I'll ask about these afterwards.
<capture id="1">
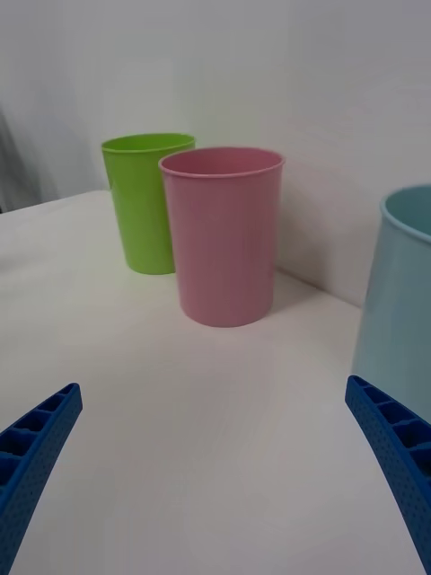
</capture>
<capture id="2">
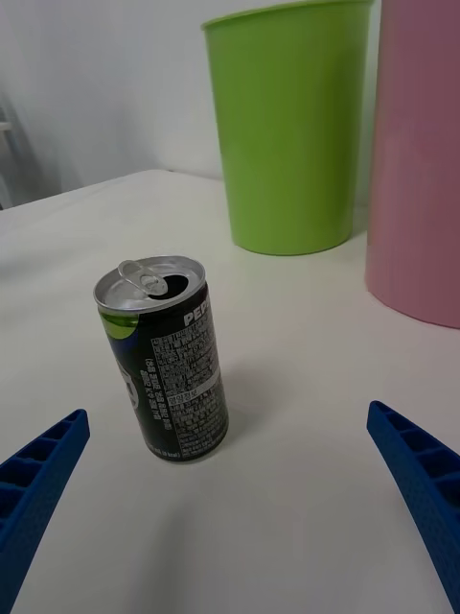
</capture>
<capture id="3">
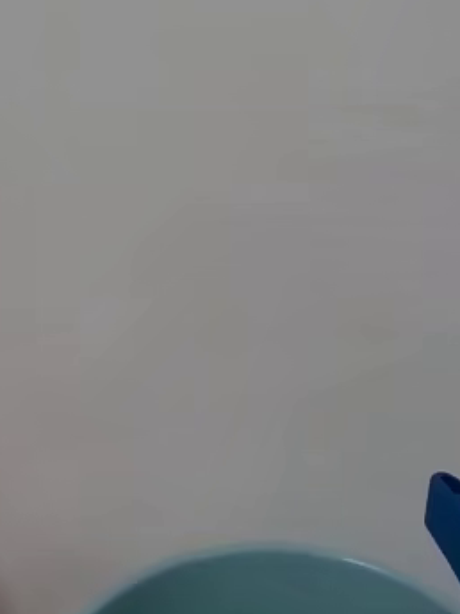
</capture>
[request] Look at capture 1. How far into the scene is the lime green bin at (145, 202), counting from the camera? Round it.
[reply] 58 centimeters
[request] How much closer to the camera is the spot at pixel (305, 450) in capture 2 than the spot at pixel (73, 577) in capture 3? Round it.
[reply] 19 centimeters
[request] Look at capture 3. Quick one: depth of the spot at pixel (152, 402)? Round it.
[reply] 34 centimeters
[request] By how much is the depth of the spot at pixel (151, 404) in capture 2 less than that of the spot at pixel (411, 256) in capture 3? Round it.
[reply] 10 centimeters
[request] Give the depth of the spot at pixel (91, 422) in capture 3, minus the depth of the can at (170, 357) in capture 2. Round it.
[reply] 18 centimeters
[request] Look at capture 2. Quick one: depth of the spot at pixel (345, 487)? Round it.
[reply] 19 centimeters
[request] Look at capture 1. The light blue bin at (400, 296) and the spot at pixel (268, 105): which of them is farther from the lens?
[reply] the spot at pixel (268, 105)
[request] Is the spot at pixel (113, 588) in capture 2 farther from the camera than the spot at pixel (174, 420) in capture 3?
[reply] no
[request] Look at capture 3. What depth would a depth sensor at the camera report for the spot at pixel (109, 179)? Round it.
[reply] 30 centimeters
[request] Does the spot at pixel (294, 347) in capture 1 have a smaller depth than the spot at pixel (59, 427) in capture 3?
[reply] no
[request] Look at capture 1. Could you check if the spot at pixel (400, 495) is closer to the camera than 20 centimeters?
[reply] yes
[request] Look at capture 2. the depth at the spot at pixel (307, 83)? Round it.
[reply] 33 centimeters
